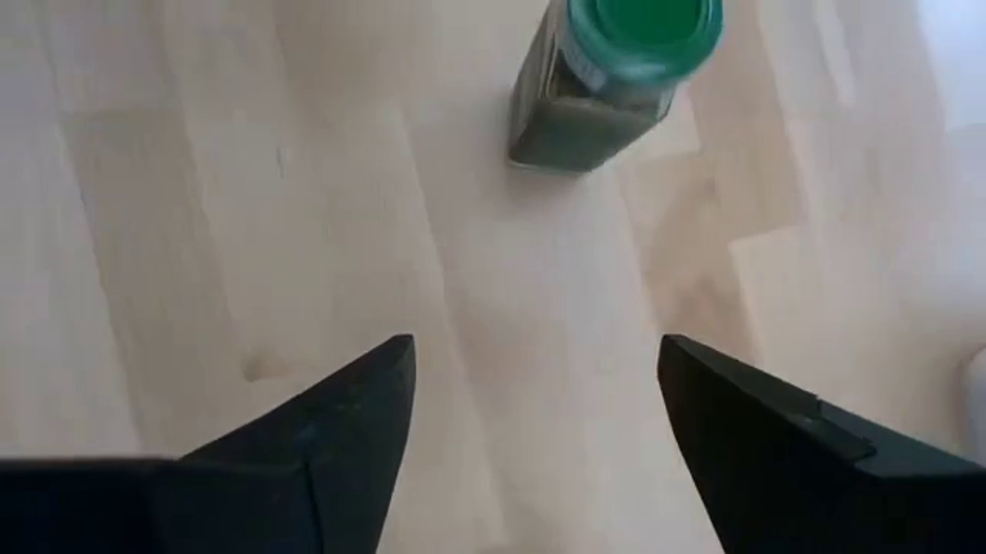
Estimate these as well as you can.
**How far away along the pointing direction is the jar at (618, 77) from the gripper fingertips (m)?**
Approx. 0.050 m.

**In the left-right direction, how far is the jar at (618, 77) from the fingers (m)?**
Best guess: 0.024 m right.

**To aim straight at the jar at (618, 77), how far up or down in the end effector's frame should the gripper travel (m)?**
Nudge it 0.059 m up.

